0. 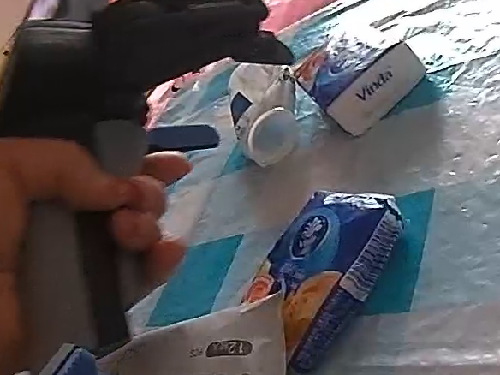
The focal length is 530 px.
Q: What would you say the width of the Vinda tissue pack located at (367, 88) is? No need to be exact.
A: 5 centimeters
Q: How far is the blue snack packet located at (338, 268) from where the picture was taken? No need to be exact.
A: 19 centimeters
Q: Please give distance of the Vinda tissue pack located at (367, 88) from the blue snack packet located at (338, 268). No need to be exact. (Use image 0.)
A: 10 centimeters
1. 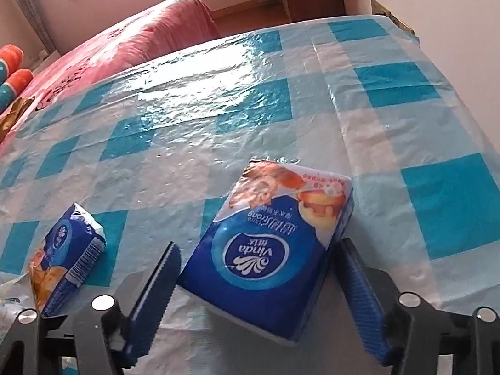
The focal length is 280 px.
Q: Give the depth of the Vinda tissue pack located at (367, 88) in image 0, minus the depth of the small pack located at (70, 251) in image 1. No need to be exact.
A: 11 centimeters
